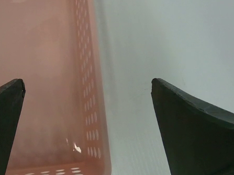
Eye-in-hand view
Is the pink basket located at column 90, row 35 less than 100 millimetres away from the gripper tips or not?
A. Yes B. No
A. Yes
